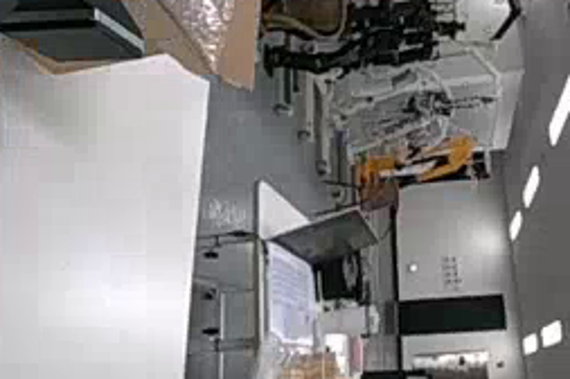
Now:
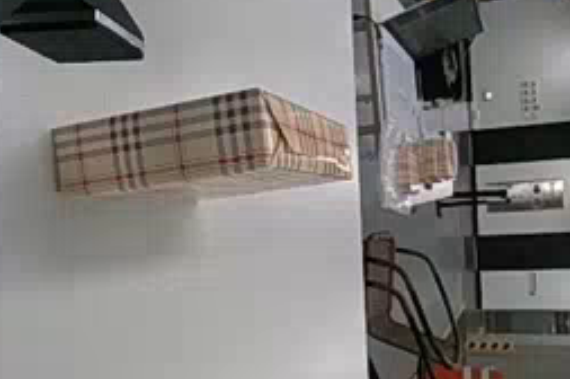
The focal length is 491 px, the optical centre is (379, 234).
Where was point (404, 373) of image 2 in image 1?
out of view
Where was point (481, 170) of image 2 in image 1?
[407, 340]
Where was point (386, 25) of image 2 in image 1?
[275, 241]
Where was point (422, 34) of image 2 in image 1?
[315, 247]
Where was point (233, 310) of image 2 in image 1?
out of view
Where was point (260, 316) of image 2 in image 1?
out of view
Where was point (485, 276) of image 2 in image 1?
out of view
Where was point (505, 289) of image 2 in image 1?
out of view
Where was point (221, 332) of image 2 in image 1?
out of view
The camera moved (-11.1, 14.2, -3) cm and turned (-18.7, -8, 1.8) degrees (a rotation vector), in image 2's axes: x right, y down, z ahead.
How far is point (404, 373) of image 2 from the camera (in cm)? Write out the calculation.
Match in image 1: out of view, so can't triangulate
Depth: about 455.4 cm
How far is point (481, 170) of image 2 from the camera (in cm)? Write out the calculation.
Match in image 1: (407, 340)
Lens distortion: small
Without the rotation = (407, 340) rotated by (18.7, 8, -1.8) degrees = (477, 176)
Shift in y = 176 - 170 = 6 px, too small to triangulate
Depth: about 1097.8 cm
